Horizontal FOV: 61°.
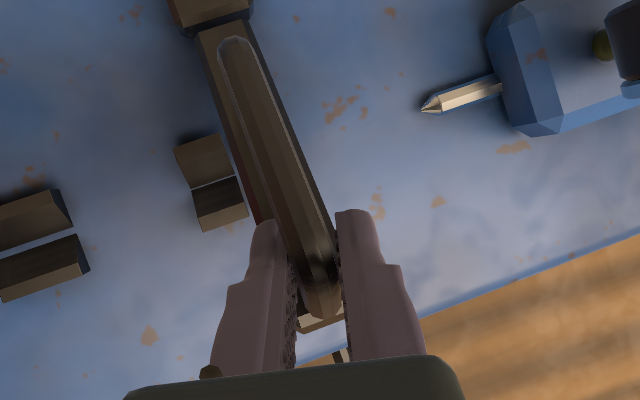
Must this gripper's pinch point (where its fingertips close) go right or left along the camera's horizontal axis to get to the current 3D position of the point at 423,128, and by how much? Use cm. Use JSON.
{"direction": "right", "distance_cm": 5.2}

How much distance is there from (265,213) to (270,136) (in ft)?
0.146

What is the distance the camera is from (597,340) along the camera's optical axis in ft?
1.277

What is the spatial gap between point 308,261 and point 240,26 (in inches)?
5.11

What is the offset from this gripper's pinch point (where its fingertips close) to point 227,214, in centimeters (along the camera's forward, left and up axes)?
(7.4, 4.0, 0.6)

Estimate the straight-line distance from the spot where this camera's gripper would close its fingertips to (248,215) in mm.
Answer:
81

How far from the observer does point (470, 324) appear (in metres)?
0.377

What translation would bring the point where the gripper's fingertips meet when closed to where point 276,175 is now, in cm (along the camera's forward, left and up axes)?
(-2.5, 1.0, 1.9)

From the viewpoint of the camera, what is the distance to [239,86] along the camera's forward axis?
158mm

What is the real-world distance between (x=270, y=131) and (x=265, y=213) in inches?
1.76

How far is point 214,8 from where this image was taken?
0.739ft

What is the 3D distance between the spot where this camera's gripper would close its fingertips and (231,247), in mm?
97

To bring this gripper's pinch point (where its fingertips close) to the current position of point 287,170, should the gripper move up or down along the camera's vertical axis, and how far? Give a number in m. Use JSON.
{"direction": "up", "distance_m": 0.020}

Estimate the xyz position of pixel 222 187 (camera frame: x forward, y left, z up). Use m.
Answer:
(0.250, 0.045, 0.006)

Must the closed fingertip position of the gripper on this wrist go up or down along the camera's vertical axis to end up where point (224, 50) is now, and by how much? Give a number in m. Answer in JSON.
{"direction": "up", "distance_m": 0.058}

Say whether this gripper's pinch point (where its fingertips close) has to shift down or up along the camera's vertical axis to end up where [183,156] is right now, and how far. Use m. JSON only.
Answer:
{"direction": "up", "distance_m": 0.031}

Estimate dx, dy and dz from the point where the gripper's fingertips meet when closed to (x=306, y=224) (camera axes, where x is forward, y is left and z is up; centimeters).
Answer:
(-3.1, 0.2, 0.6)

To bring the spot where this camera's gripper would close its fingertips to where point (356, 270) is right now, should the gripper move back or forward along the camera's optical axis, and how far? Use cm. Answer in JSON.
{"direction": "back", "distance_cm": 4.0}

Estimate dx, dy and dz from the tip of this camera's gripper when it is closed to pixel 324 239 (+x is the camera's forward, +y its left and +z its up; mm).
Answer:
(-30, -3, 2)

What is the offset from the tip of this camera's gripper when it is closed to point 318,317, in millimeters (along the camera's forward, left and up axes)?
(0, -1, -25)
